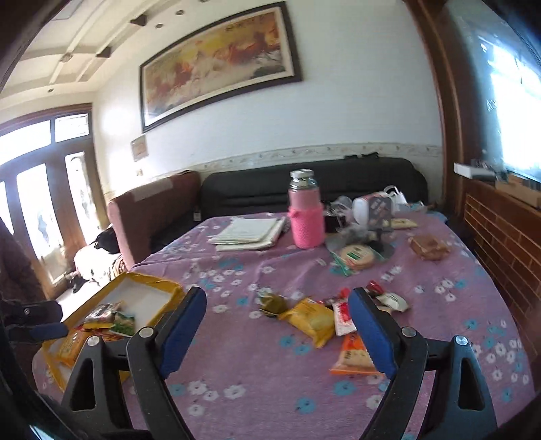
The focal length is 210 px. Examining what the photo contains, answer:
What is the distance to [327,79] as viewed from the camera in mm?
1357

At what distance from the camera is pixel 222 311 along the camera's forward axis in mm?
344

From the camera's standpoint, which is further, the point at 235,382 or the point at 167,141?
the point at 167,141

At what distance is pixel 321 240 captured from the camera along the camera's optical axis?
51.0cm

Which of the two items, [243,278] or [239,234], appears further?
[239,234]

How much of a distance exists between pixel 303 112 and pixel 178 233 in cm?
141.7

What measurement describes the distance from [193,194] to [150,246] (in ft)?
2.213

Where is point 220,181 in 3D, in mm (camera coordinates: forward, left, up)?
(1746, 482, 446)

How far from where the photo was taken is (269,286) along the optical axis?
1.298 feet

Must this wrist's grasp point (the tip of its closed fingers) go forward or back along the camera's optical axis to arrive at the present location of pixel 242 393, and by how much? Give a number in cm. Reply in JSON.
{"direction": "forward", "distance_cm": 6.8}

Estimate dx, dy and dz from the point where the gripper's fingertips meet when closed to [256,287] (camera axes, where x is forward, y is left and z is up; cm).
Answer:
(26.6, 4.0, -7.0)

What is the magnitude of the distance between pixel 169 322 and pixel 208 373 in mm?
219

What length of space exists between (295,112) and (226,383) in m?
1.822

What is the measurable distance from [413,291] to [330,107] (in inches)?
64.64

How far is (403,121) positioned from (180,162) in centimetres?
223.0

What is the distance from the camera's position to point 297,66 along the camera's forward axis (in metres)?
1.353

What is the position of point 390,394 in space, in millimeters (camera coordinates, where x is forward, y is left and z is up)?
(40, -34, -48)

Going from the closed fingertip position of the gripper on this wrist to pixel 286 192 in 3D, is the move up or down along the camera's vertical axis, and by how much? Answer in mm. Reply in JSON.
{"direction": "up", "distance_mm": 344}

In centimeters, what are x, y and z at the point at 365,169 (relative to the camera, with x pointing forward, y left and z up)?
(140.3, -66.7, 47.6)

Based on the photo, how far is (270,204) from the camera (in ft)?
5.254

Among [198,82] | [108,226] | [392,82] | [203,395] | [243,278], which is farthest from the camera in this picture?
[108,226]

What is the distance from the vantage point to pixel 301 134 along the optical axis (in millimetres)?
1619

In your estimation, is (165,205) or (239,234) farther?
(165,205)

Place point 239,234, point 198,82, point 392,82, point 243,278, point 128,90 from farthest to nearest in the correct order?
1. point 128,90
2. point 198,82
3. point 392,82
4. point 239,234
5. point 243,278

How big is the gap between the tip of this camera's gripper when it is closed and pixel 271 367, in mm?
175

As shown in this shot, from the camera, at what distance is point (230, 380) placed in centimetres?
21.7

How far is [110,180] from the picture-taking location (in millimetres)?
2427
